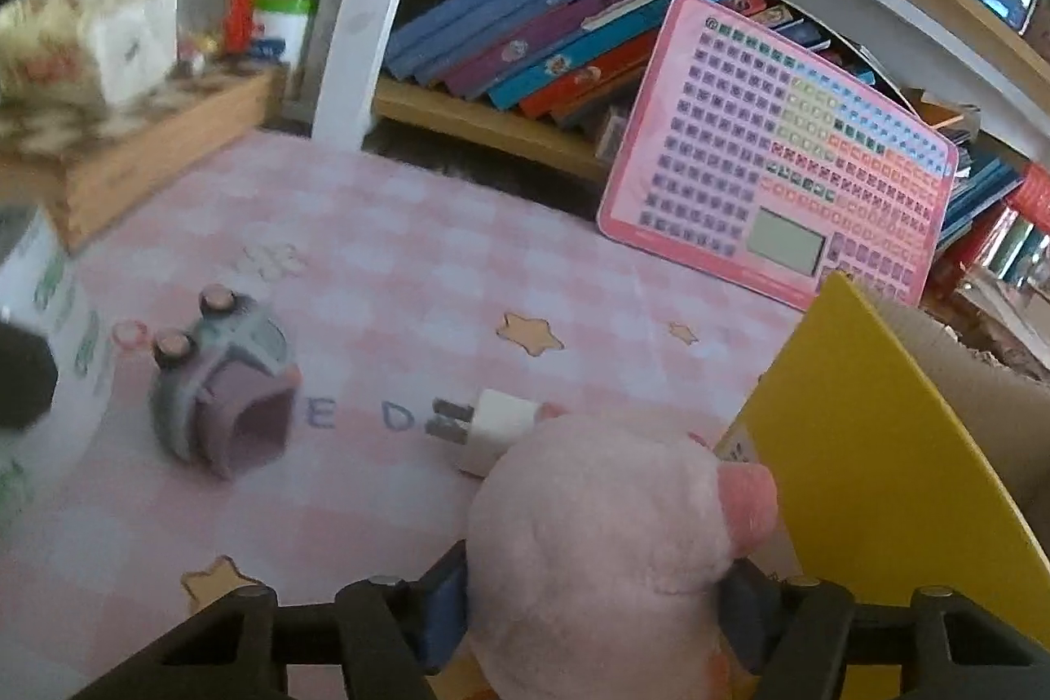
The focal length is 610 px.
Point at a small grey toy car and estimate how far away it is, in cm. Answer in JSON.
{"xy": [220, 388], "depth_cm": 16.4}
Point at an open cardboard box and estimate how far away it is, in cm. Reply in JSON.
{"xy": [880, 437], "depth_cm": 16.0}
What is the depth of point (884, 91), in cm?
47.4
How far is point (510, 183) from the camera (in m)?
0.487
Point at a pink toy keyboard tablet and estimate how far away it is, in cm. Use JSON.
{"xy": [783, 168], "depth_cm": 45.7}
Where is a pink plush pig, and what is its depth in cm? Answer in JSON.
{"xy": [611, 551], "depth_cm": 11.1}
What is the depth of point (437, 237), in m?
0.358
